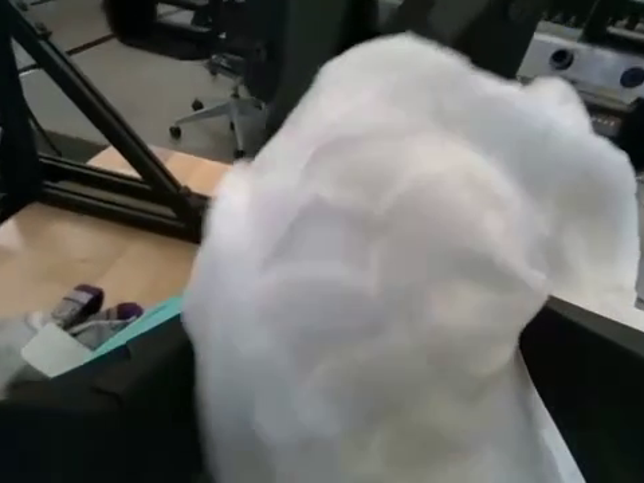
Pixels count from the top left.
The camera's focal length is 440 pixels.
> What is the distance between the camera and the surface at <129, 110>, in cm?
251.1 cm
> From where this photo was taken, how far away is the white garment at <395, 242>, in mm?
71 mm
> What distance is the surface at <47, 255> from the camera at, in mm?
468 mm
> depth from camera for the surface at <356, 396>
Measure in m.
0.072 m
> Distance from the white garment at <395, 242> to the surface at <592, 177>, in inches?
2.0 in
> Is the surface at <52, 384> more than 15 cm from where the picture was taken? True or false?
false
